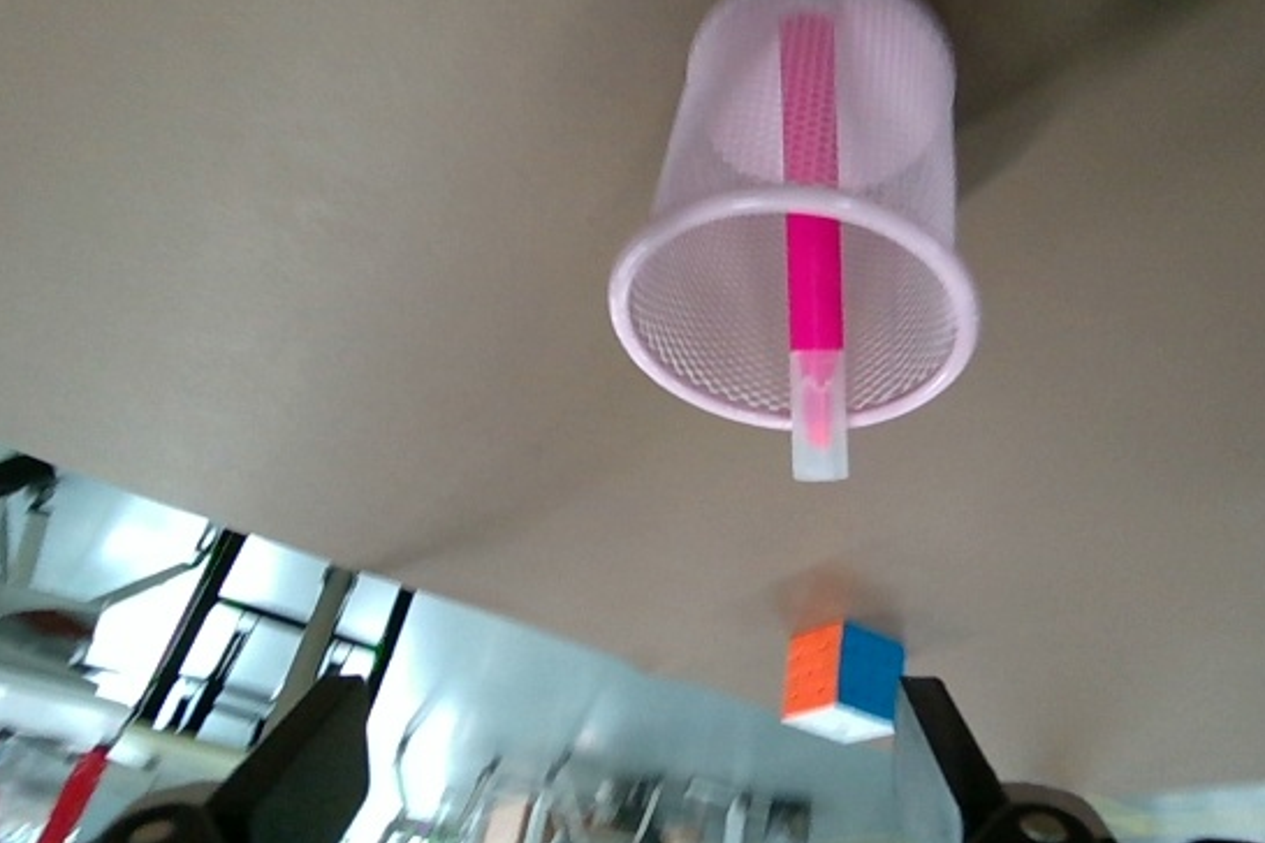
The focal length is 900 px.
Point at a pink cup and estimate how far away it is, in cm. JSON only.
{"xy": [707, 165], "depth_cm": 20.1}
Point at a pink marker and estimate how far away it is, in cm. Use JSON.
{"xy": [812, 235], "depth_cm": 22.9}
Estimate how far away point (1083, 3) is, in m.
0.24
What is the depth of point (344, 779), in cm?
14.0
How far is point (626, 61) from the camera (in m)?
0.27
